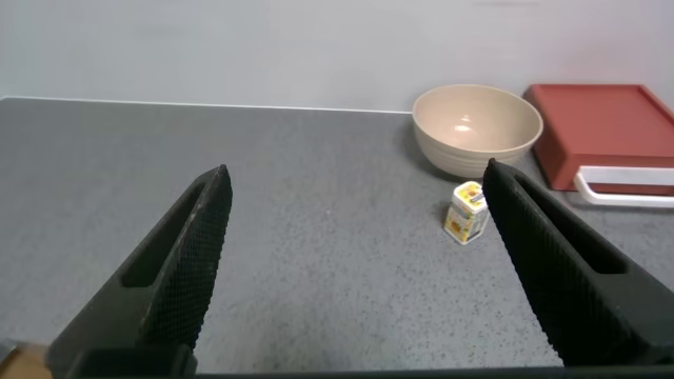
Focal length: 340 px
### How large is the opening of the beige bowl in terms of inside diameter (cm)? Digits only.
19

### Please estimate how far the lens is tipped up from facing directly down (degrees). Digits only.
46

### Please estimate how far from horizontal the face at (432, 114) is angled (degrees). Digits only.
58

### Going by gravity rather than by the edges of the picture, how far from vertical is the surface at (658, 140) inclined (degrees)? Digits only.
89

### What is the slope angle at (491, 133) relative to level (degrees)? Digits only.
44

